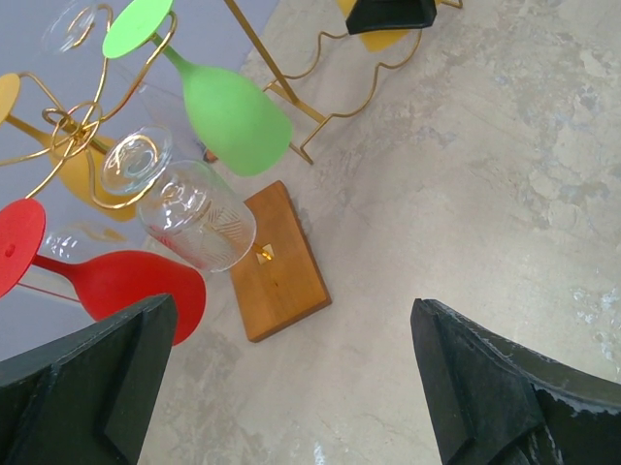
Query: Tell me which of point (222,73) and point (16,142) is more distant from the lens.
Result: Comparing point (16,142) and point (222,73), the more distant object is point (16,142).
Query: Tell me which of point (556,288) and point (399,240) is more distant from the lens.
Result: Comparing point (399,240) and point (556,288), the more distant object is point (399,240).
Query: Tell me which of point (308,371) and point (530,342) is more distant from the lens.
Result: Comparing point (530,342) and point (308,371), the more distant object is point (308,371).
Query: i need the depth for point (480,261)
Result: Point (480,261) appears at a camera distance of 47.5 cm.
Query: I need the actual distance from point (480,261) to point (399,240), not the on-screen one.
Result: A string stretched from point (480,261) to point (399,240) would measure 10.1 cm.
Query: need distance point (556,288) to point (308,371)
Result: Straight-line distance, point (556,288) to point (308,371): 29.4 cm.
